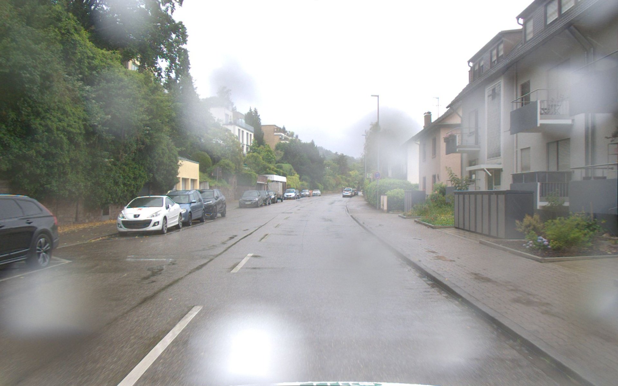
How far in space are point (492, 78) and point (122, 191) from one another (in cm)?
1948

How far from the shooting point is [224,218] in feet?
96.7

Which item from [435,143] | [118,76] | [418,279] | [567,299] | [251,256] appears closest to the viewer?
[567,299]

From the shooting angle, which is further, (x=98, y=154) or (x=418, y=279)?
(x=98, y=154)

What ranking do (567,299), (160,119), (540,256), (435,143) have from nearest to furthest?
(567,299)
(540,256)
(160,119)
(435,143)

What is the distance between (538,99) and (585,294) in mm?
16041

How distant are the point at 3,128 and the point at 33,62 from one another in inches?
87.3

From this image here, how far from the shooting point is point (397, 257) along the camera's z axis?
506 inches

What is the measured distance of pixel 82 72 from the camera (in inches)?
939

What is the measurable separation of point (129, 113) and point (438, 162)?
980 inches

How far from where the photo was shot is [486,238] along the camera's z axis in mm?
14425

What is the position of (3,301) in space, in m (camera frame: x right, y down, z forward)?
(-4.67, 1.60, 7.82)

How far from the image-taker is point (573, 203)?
635 inches

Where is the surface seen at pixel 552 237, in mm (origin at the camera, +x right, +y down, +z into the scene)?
(5423, 1029, 11838)

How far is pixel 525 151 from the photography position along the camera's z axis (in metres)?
23.6

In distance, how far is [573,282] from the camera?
852 cm

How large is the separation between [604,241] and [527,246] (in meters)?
1.68

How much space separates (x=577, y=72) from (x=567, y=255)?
7478 mm

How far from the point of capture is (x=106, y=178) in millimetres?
24171

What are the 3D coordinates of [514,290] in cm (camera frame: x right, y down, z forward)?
(312, 150, 810)

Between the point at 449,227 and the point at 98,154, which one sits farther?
the point at 98,154

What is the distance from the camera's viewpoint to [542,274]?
940 centimetres

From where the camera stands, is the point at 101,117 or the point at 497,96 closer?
the point at 101,117
